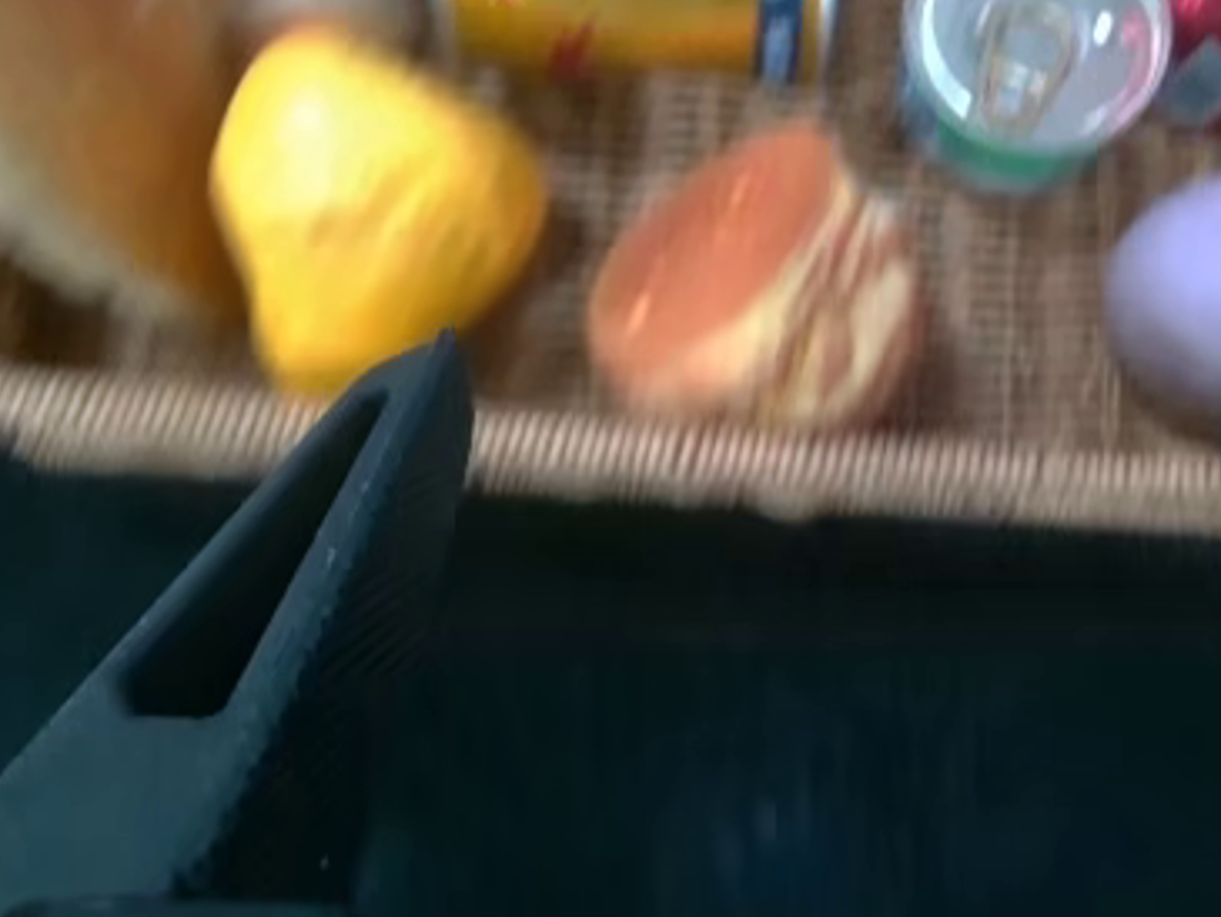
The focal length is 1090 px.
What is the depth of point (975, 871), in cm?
27.4
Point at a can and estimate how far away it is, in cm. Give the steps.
Location: (1038, 5)
Endpoints: (904, 50), (1169, 50)
Size in pixels = 1169 - 904 = 265 px
Real size ≈ 6.4 cm
Depth = focal length * real size / size in pixels = 1090 * 6.4 / 265 = 26.3 cm
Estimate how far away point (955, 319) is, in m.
0.292
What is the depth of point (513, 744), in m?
0.276
